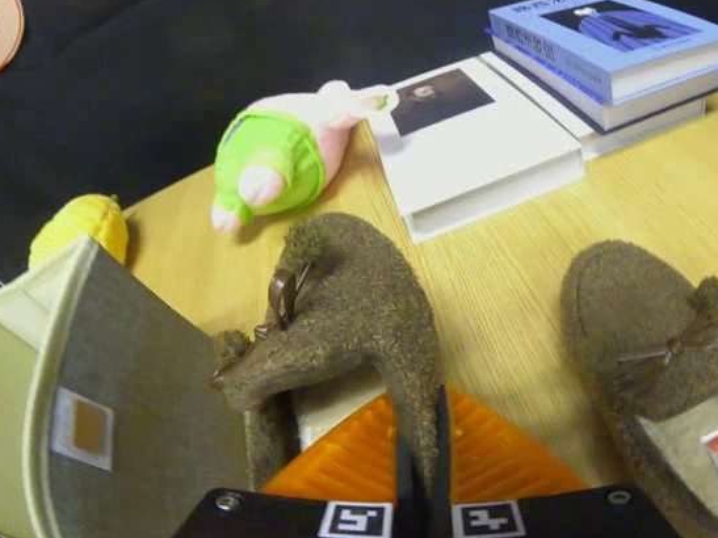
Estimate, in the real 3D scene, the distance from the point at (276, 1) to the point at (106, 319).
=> Estimated: 57.6 cm.
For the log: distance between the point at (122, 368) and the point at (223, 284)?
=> The distance is about 22.3 cm.
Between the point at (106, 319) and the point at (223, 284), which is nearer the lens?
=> Closer: the point at (106, 319)
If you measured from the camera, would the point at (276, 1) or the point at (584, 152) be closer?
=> The point at (584, 152) is closest.
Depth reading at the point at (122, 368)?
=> That's 20.2 cm.
